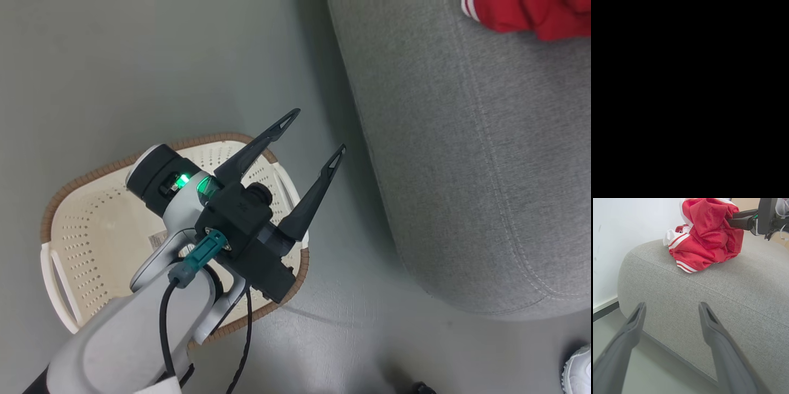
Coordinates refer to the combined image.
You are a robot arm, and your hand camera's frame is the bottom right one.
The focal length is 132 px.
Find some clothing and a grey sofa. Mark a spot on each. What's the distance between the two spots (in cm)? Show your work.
Clothing: at (706, 238), depth ≈ 28.8 cm
Grey sofa: at (728, 293), depth ≈ 27.6 cm
Difference in the image plane ≈ 12.9 cm
Depth difference = 28.8 − 27.6 = 1.2 cm
Straight-line distance = √(difference in the image plane² + depth difference²) = √(12.9² + 1.2²) = 13.0 cm
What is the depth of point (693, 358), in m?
0.351
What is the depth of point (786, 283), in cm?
30.9
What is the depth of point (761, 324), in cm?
25.0
